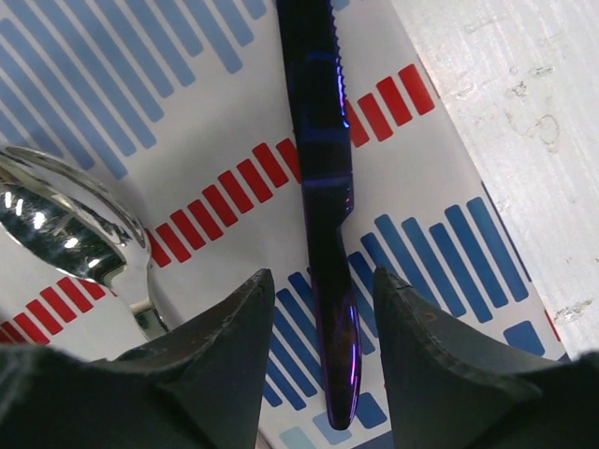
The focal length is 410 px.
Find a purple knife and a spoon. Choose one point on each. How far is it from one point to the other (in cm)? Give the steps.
Purple knife: pixel (319, 112), depth ≈ 13.8 cm
Spoon: pixel (52, 207), depth ≈ 12.9 cm
Difference across the image ≈ 9.2 cm
Depth difference = 13.8 - 12.9 = 0.9 cm
Straight-line distance = sqrt(difference across the image^2 + depth difference^2) = sqrt(9.2^2 + 0.9^2) = 9.2 cm
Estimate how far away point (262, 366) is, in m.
0.116
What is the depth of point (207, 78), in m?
0.138
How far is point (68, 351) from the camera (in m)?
0.171
